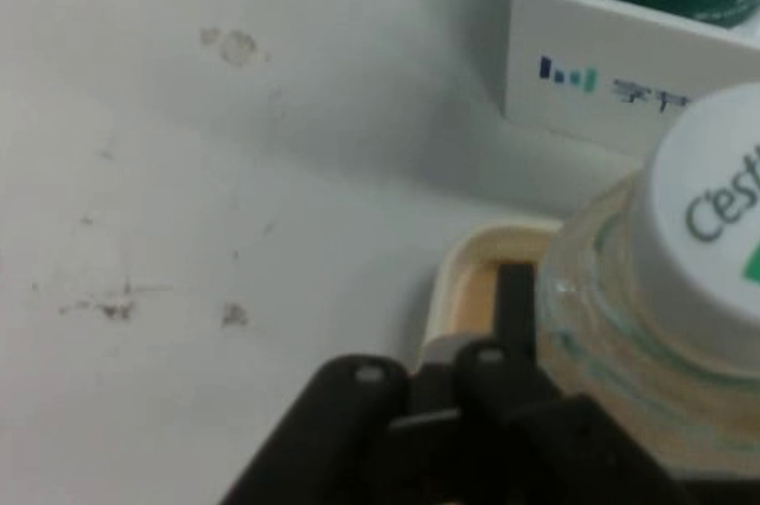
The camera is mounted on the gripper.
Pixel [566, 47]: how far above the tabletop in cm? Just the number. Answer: 5.6
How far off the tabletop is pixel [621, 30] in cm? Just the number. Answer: 7.2
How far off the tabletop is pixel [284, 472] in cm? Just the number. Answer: 19.9
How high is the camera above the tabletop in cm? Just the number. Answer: 31.1
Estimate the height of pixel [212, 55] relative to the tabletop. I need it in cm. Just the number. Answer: 0.0
